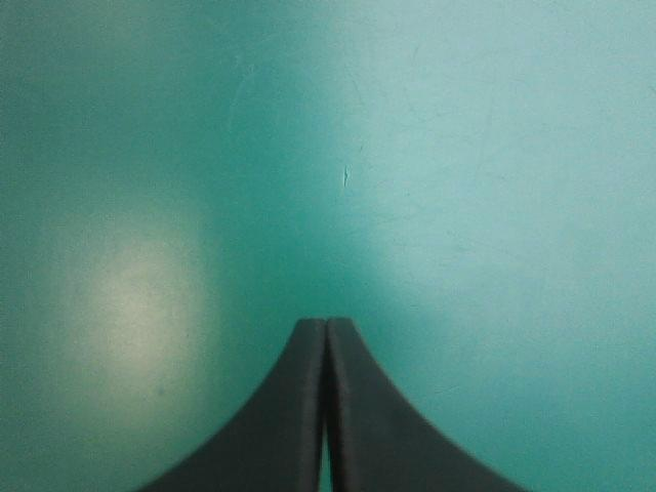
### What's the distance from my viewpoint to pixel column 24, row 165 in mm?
Somewhere near 254 mm.

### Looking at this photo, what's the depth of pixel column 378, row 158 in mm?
It's 246 mm away.

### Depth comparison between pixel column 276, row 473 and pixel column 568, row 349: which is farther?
Pixel column 568, row 349 is further.

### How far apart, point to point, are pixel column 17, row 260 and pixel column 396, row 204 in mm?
The distance is about 186 mm.

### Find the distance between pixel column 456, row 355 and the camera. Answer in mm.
It's roughly 238 mm from the lens.

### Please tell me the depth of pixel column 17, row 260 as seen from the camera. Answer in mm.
Its depth is about 250 mm.

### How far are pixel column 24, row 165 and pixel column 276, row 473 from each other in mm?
Around 246 mm, point to point.

